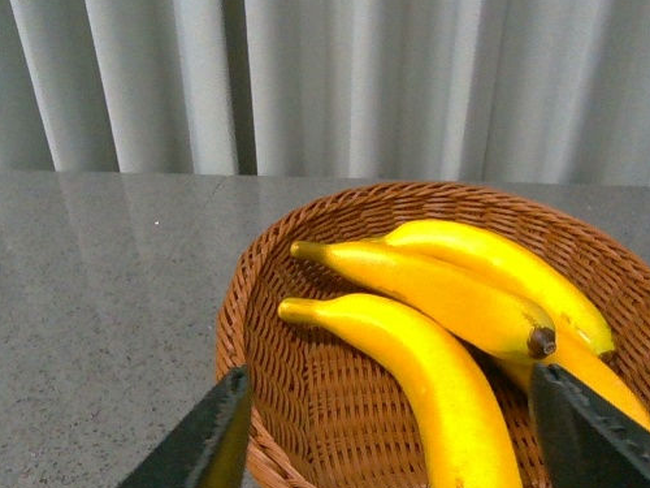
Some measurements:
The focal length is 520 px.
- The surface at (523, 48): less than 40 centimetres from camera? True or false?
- false
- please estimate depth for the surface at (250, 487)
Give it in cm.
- 25.4 centimetres
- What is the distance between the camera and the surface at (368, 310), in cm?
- 31.4 centimetres
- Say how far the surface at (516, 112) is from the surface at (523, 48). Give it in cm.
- 7.3 centimetres
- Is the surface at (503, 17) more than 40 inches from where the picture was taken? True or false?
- false
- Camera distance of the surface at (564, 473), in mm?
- 86 millimetres
